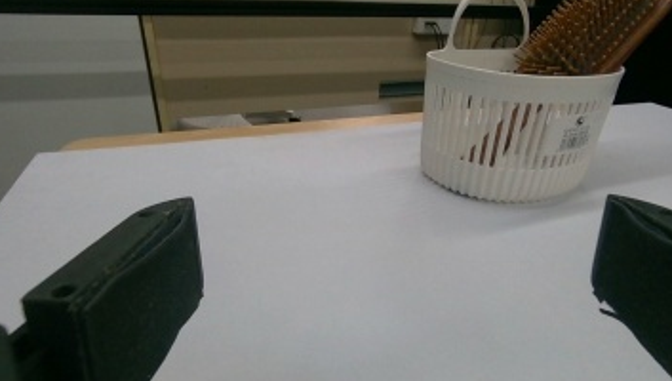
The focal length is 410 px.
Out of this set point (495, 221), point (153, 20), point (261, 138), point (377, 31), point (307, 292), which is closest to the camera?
point (307, 292)

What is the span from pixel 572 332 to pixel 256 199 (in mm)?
224

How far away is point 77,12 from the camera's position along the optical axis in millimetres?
917

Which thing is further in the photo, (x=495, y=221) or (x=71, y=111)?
(x=71, y=111)

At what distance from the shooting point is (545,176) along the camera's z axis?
12.05 inches

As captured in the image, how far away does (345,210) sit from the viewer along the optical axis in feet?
1.01

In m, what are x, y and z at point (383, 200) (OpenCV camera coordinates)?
(0.037, 0.008, 0.322)

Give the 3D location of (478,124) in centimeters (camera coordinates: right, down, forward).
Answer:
(10.5, -4.8, 29.8)

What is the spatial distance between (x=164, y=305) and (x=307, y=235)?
20.2 centimetres

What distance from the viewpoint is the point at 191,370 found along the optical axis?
183 mm

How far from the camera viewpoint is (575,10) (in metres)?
0.34

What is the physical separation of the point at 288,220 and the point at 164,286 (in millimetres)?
219

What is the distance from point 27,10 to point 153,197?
2.803 ft

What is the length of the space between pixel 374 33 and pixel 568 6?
1.20 m

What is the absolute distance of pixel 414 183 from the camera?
0.35 meters

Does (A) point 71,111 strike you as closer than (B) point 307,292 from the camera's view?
No

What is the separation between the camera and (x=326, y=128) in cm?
52.8

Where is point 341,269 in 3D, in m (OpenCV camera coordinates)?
(0.004, 0.047, 0.245)

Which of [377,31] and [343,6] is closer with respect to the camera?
[343,6]

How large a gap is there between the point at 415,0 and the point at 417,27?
0.24m

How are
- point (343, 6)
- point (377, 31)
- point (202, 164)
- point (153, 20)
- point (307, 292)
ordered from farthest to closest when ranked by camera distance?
point (377, 31) > point (153, 20) > point (343, 6) > point (202, 164) > point (307, 292)

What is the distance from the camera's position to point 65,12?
91.0 centimetres

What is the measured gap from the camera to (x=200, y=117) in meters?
1.44
